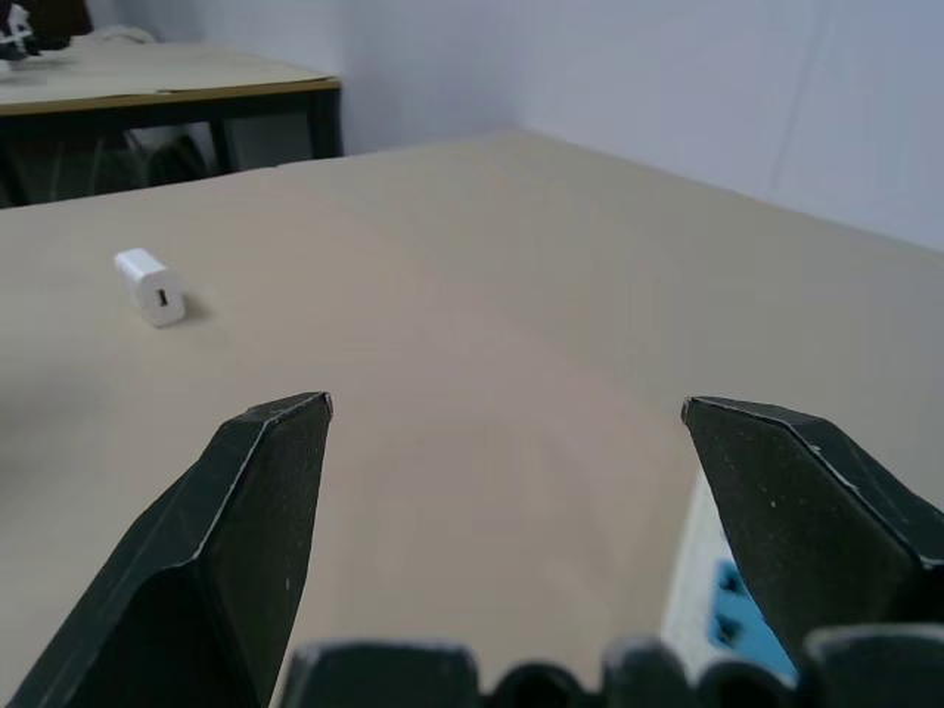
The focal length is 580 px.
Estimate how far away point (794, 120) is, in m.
0.579
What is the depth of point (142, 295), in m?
0.364
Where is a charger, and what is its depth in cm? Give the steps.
Position in the image: (149, 283)
Opposite edges: (132, 296), (172, 274)
Size in pixels = sqrt((172 - 132)**2 + (296 - 274)**2) = 46 px
Actual size ~ 2.9 cm
Depth = focal length * actual size / size in pixels = 580 * 2.9 / 46 = 36.6 cm
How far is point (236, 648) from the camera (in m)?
0.062
